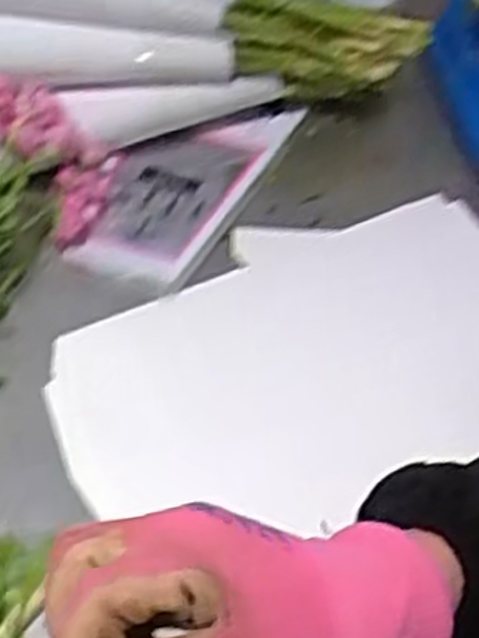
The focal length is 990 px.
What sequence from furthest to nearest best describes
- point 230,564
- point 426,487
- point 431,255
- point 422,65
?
point 422,65, point 431,255, point 426,487, point 230,564

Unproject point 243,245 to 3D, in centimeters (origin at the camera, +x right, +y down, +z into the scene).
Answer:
(0.3, -6.5, 91.5)

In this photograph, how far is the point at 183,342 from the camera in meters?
0.863

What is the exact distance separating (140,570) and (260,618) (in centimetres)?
4.0

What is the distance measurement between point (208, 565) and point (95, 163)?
2.339ft

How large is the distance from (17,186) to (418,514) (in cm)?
64.5

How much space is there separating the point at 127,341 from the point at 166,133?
0.250 m

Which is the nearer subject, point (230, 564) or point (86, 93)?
point (230, 564)

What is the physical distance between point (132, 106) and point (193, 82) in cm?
6.3

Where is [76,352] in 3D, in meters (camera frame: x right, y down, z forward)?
(-0.136, 0.028, 0.821)

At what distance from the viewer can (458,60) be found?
1056 mm

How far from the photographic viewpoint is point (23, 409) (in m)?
0.823

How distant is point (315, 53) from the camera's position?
972 millimetres

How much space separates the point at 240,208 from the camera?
944 mm

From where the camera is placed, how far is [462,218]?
0.942 metres

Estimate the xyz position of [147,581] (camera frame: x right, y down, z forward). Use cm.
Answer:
(-2.7, 7.7, 28.2)

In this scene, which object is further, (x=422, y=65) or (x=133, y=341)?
(x=422, y=65)

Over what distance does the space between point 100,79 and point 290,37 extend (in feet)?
0.598

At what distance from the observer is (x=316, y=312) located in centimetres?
91.2

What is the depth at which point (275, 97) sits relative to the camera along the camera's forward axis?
1.010m

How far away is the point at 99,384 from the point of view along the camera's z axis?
83.2 centimetres

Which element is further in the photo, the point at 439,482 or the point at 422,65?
the point at 422,65

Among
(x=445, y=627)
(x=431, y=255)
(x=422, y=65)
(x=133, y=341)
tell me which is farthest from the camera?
(x=422, y=65)
